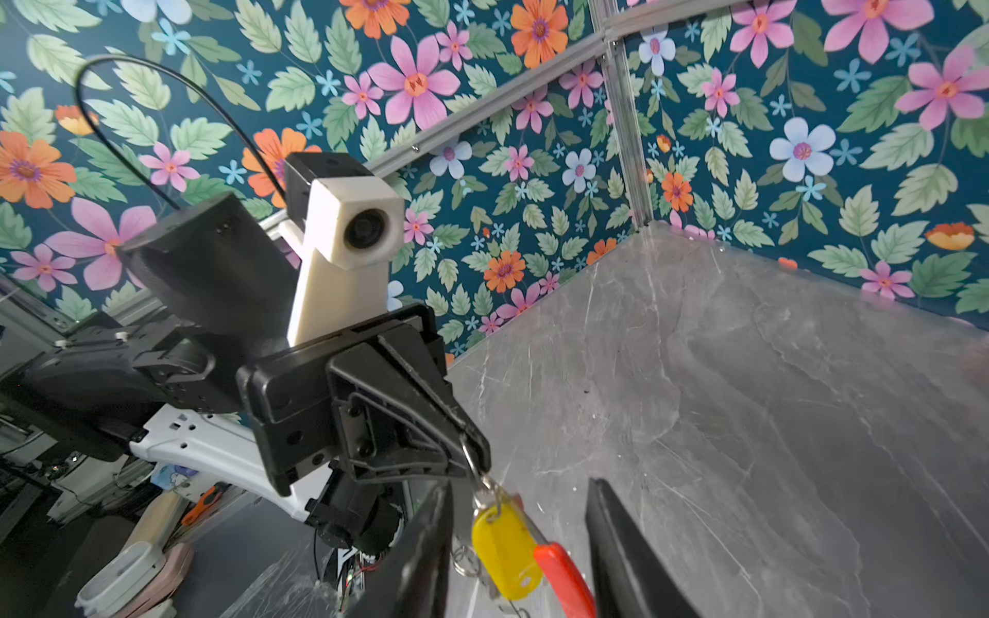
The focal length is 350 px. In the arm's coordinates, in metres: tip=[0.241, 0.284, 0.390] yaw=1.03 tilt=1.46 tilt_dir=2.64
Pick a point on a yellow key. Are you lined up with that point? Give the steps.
Yellow key: at (502, 539)
Spot straight below the gripper: (570, 576)
Offset right in the picture: about -0.024 m
Offset up in the picture: about 0.013 m
Picture right, in the arm's axes = (cos(yaw), sin(yaw)) = (cos(1.03), sin(1.03)) = (0.515, 0.857)
Picture up, in the arm's axes = (-sin(yaw), cos(yaw)) = (-0.857, 0.515)
Move = offset right * picture right + offset up * picture up = -0.024 * (0.515, 0.857) + 0.013 * (-0.857, 0.515) = (-0.024, -0.014) m
New position = tip + move = (0.241, 0.284) + (-0.024, -0.014) = (0.217, 0.270) m
Distance to move = sqrt((-0.024)^2 + (-0.014)^2) = 0.028 m
Lined up (within 0.02 m)? 0.028 >= 0.02, so no
